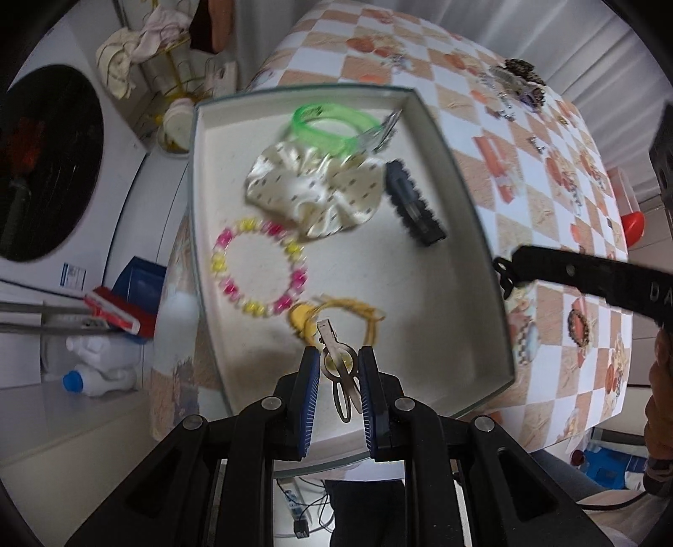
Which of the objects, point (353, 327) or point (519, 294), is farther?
point (519, 294)

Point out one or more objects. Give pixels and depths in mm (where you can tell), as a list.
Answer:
- tray (483, 269): 188 mm
- pink-and-yellow bead bracelet (258, 269)
- black scalloped clip (414, 206): 201 mm
- cream dotted scrunchie (316, 189): 152 mm
- green bangle (332, 126)
- yellow tie (336, 311)

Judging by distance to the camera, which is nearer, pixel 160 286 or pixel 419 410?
pixel 419 410

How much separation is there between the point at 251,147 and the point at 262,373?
0.183 meters

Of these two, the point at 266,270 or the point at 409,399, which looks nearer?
the point at 409,399

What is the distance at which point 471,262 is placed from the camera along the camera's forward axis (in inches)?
7.85

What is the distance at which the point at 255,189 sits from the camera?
0.552 ft

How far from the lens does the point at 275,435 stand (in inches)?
2.65

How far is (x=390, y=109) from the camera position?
8.69 inches

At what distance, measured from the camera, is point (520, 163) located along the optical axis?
0.255 m

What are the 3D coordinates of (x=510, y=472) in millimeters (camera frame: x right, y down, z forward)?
(47, 51, 46)

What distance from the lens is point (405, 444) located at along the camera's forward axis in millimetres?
65

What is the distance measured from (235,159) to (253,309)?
0.127 m

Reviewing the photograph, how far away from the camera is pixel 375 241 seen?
19.4 centimetres

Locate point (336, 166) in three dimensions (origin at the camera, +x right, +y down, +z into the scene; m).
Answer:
(-0.002, -0.086, 0.170)

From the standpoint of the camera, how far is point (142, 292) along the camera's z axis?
644 mm

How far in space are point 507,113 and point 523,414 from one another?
0.420 meters

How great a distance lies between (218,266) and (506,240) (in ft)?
0.875
